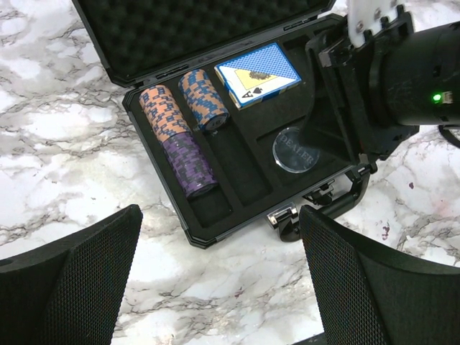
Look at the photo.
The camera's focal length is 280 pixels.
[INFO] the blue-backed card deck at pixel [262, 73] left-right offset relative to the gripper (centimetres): right: 4.5
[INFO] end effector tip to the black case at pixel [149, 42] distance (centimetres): 28.4
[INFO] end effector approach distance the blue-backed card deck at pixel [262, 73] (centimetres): 24.4
